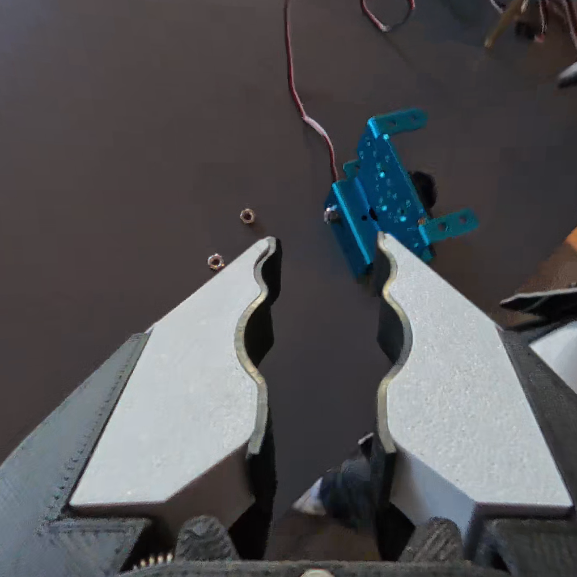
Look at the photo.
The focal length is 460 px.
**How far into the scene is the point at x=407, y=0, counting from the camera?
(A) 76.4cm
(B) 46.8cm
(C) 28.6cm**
(C) 28.6cm

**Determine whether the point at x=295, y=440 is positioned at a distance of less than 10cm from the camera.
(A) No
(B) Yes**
(A) No

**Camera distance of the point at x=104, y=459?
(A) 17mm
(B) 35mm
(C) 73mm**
(C) 73mm

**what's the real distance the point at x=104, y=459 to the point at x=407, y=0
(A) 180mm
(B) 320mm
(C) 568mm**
(B) 320mm

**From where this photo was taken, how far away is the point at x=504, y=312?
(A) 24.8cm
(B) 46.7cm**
(A) 24.8cm

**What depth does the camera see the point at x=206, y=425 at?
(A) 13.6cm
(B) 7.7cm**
(B) 7.7cm

